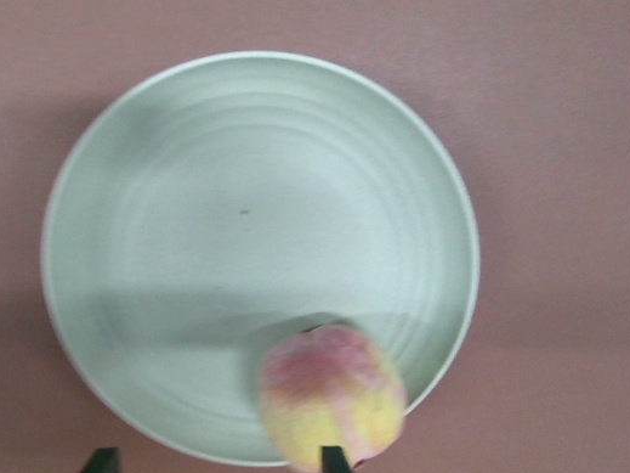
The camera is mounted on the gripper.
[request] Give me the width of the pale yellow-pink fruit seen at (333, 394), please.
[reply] 70 mm.
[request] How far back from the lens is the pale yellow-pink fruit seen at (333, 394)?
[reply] 219 mm.
